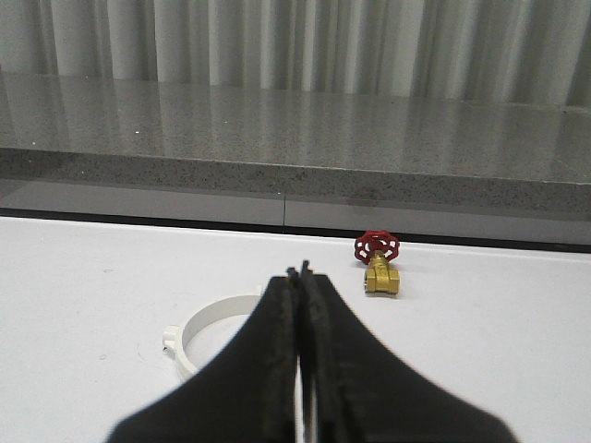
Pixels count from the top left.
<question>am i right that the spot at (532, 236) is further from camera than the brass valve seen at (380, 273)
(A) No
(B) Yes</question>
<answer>B</answer>
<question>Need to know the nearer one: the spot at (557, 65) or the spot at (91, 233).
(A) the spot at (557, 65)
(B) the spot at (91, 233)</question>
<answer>B</answer>
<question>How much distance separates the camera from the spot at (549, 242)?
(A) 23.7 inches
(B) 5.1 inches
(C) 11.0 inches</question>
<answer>A</answer>
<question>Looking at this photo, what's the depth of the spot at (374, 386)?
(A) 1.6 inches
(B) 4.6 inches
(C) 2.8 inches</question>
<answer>C</answer>
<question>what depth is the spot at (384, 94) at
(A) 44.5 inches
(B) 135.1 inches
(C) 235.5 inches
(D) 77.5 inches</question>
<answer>A</answer>
